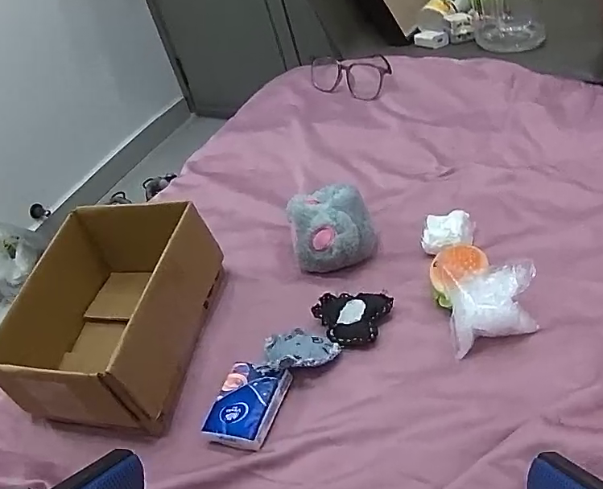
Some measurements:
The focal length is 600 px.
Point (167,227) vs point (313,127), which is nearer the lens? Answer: point (167,227)
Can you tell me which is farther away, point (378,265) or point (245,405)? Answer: point (378,265)
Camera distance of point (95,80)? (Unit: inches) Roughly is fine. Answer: 66
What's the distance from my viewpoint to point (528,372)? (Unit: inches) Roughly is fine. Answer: 16
